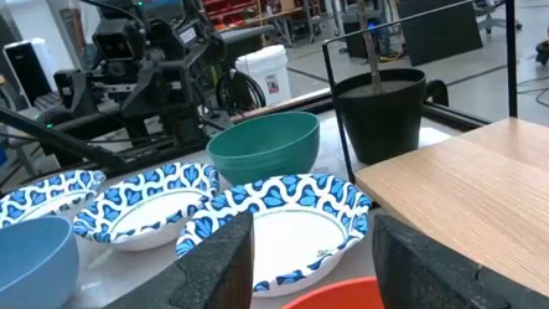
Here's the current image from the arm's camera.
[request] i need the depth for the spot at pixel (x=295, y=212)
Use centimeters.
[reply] Approximately 43.8 cm
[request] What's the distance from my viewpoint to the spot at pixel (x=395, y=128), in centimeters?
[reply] Approximately 49.0 cm
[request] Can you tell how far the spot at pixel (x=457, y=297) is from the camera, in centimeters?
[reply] Approximately 6.5 cm
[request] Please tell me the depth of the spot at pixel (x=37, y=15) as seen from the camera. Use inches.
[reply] Approximately 145.0 in
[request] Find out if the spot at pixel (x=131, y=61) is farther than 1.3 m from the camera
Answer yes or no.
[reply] No
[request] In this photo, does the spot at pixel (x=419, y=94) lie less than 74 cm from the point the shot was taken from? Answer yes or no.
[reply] Yes
